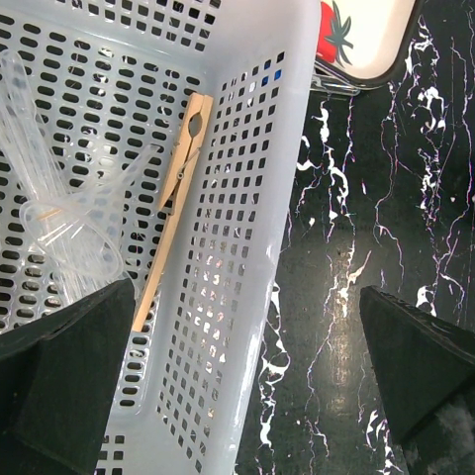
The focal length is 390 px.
to avoid bumping into the white basket seen at [117, 66], should the gripper go left or right?
right

so is the funnel seen at [75, 227] more than 70mm from the fingertips in a straight line or what? (yes/no)
yes

In this photo, which way must the white basket seen at [117, 66] travel vertically to reach the funnel seen at [75, 227]: up or down?
down

Picture the gripper moving 100mm forward the way it points: would its fingertips end up past the white basket seen at [117, 66]? (yes/no)
no

